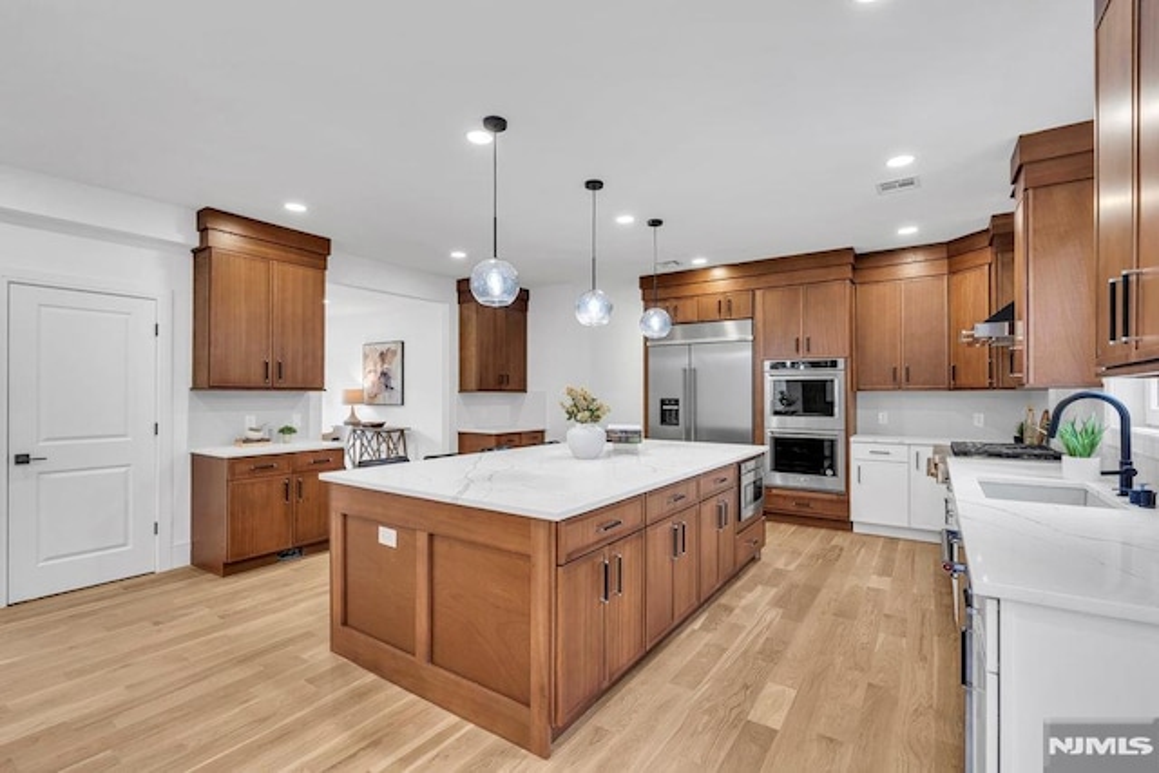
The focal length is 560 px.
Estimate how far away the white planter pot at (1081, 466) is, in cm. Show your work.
Edges: (1061, 467), (1101, 469)
True size ~ 18.2 cm
Size in pixels = sqrt((1101 - 1061)**2 + (469 - 467)**2) = 40 px
Depth = focal length * true size / size in pixels = 560 * 18.2 / 40 = 254.8 cm
